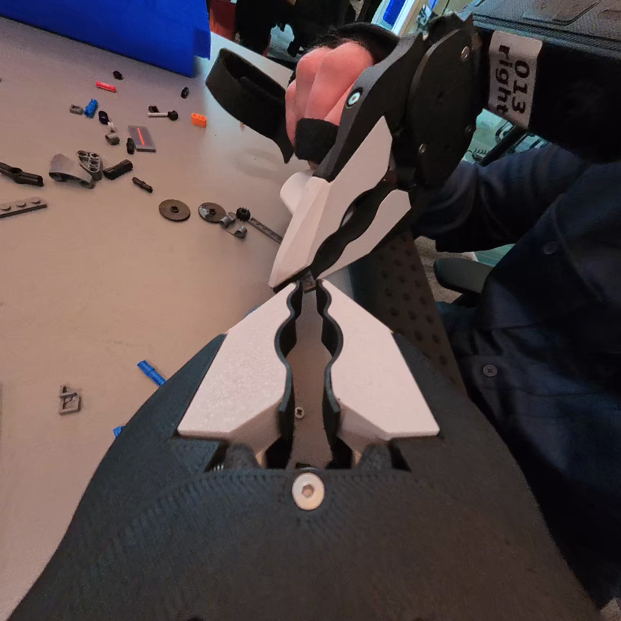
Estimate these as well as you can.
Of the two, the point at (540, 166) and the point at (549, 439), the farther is the point at (540, 166).
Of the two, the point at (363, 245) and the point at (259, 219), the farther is the point at (259, 219).
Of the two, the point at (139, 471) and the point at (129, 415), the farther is the point at (129, 415).
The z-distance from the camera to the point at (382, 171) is 14 centimetres.
